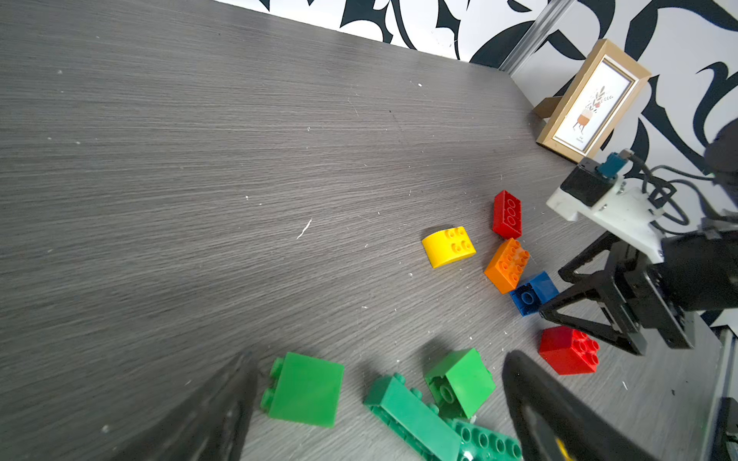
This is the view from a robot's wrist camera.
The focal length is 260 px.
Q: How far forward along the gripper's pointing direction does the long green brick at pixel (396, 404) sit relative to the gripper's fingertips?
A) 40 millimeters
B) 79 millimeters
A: A
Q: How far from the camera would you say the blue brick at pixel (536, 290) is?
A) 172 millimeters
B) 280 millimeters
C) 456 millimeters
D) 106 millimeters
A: B
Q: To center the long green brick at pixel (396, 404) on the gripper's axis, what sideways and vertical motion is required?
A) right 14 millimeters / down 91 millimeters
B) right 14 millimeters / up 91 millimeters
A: A
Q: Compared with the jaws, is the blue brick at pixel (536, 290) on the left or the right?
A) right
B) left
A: A
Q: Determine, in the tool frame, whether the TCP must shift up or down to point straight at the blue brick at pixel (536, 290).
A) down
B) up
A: A
